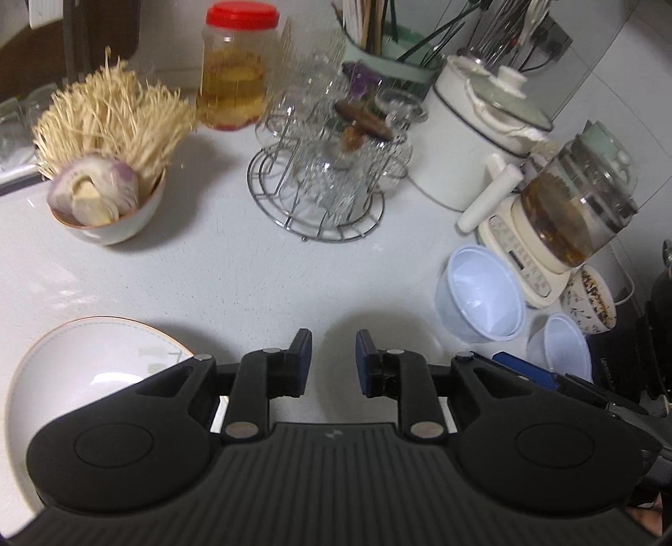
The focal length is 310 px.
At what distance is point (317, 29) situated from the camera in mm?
340

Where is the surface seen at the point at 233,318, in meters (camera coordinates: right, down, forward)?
(-0.087, 0.046, 0.258)

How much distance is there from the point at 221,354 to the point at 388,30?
18.92 inches

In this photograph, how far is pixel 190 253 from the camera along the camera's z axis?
0.275m

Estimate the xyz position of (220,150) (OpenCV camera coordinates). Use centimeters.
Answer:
(-14.3, -14.1, 35.7)

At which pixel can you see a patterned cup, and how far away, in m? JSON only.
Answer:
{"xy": [589, 300], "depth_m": 0.356}

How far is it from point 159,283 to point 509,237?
1.435 ft

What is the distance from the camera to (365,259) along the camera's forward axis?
34.0cm

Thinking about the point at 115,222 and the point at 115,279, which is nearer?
the point at 115,222

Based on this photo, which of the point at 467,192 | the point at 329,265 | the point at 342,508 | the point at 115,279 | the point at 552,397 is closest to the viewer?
the point at 342,508

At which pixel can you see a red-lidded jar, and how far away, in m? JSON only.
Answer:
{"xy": [235, 67], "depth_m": 0.320}

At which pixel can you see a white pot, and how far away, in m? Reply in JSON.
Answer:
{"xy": [475, 135], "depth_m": 0.335}

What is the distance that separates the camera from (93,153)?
0.636ft

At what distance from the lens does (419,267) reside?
1.181 feet

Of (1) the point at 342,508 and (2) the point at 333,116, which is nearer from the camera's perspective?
(1) the point at 342,508

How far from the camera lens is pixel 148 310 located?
23.3cm

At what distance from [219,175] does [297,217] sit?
0.108m

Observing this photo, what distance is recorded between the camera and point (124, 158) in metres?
0.209

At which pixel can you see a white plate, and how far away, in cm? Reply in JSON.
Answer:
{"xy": [84, 360], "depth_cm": 17.3}

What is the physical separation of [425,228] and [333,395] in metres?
0.249

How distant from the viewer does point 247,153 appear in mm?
368
